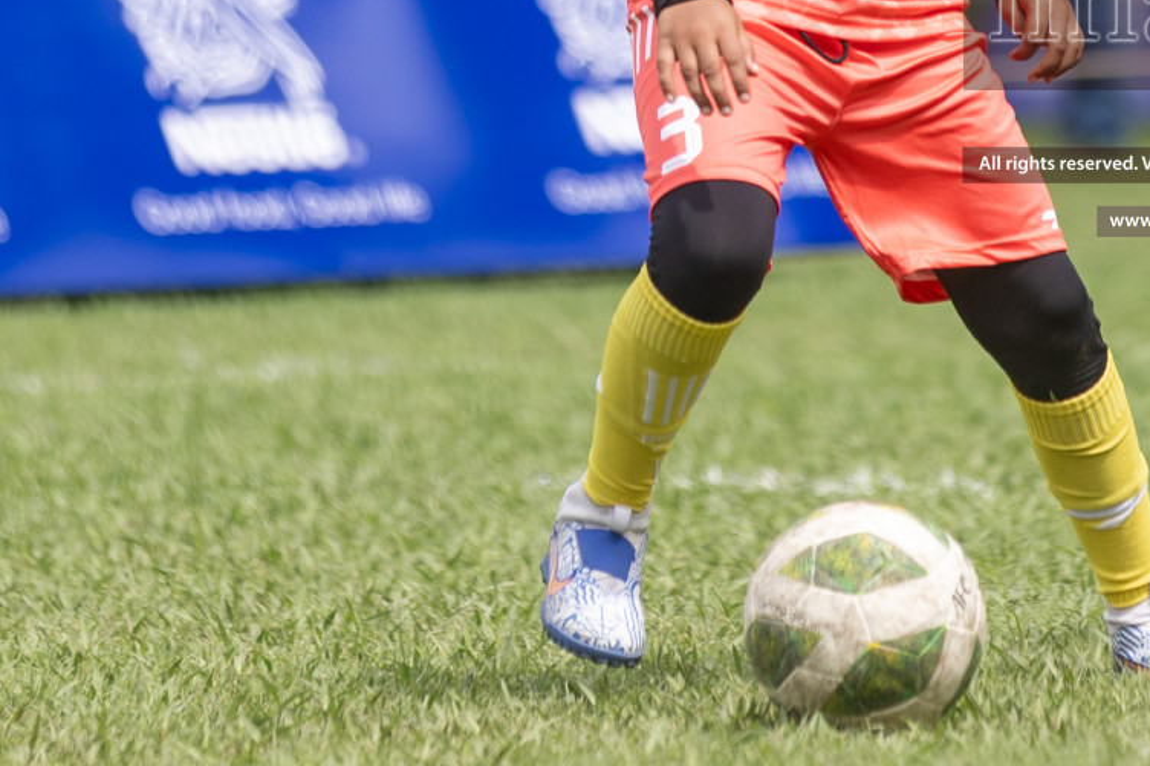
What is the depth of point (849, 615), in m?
7.00
